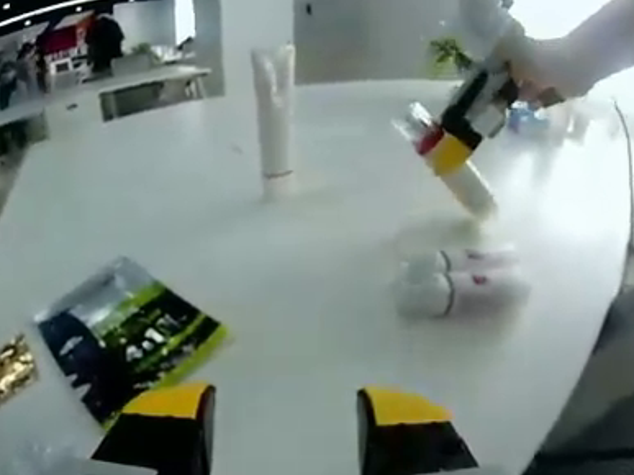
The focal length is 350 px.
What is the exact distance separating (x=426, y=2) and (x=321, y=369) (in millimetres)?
2857

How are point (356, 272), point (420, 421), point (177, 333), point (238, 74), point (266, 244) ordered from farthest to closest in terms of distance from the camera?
point (238, 74)
point (266, 244)
point (356, 272)
point (177, 333)
point (420, 421)

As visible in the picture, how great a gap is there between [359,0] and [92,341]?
3245 mm

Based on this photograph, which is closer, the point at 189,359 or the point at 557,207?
the point at 189,359

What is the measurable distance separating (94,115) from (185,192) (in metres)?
2.02

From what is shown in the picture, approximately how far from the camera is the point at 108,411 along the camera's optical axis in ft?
0.58

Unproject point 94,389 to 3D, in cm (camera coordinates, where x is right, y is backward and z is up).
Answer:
(-15.3, -18.9, -10.8)

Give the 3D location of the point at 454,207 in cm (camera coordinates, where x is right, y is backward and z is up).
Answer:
(17.8, -42.2, 3.8)

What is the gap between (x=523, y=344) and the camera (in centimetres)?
23.3

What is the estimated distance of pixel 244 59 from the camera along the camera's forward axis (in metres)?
2.41

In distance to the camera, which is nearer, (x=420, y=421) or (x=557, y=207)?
(x=420, y=421)

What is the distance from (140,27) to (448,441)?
588.8cm

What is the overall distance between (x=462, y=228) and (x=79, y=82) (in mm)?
3756

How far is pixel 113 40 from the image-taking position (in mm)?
2824

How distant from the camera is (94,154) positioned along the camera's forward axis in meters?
0.61

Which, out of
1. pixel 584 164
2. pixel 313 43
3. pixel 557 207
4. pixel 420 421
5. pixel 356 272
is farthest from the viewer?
pixel 313 43

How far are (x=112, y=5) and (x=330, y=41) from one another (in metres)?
3.71

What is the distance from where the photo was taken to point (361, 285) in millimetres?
295

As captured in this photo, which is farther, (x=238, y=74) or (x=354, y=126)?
(x=238, y=74)

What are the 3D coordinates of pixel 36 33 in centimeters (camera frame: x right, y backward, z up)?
(-411.6, -321.4, 307.2)

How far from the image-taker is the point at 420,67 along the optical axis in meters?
2.48

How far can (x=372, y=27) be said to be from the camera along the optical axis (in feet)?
8.52

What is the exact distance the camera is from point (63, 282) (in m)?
0.28
